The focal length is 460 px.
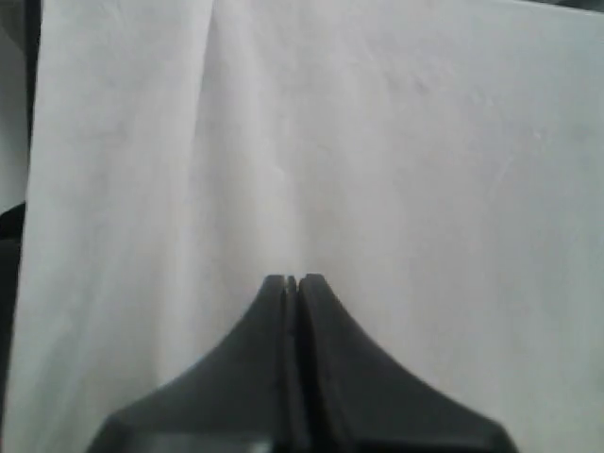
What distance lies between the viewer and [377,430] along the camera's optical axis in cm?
5.3

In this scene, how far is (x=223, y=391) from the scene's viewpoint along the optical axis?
0.064 meters

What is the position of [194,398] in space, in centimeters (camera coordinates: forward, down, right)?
(6.1, 2.5, -1.4)

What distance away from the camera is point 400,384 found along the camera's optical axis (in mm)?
68

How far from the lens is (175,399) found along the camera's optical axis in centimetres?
6.1

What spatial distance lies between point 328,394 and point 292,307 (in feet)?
0.119

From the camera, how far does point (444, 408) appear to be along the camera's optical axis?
0.200 feet

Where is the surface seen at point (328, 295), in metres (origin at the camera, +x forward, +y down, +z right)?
(0.104, 0.020, 0.006)

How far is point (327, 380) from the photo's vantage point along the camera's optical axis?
0.229 feet

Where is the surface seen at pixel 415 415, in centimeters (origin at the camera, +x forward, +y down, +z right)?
(5.8, 2.6, 1.4)

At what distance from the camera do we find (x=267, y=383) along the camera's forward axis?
67 mm

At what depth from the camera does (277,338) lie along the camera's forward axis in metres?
0.084

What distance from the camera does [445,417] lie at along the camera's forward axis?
0.057m

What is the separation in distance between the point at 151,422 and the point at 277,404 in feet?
0.051
